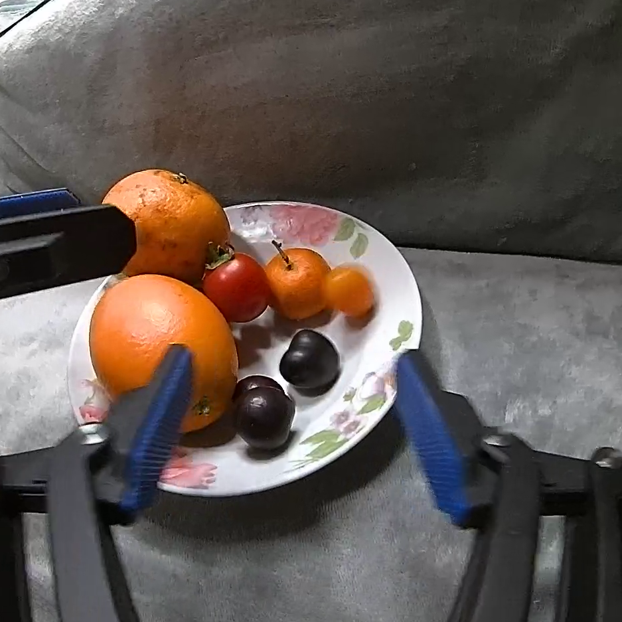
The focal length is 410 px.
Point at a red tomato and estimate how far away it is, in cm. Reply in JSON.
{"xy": [238, 288], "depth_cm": 18.9}
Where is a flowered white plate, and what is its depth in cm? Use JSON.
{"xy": [212, 462], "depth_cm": 14.6}
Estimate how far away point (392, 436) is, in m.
0.16
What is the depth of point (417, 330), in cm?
16.5
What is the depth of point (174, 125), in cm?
23.5
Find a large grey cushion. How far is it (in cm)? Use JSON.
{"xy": [322, 581], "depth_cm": 11.7}
